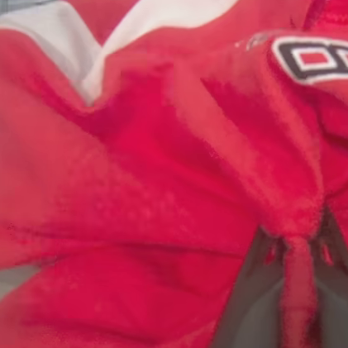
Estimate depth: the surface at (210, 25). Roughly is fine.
~15 cm
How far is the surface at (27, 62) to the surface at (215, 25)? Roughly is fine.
~6 cm
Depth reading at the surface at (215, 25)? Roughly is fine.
~15 cm
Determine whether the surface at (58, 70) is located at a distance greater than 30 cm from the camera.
no
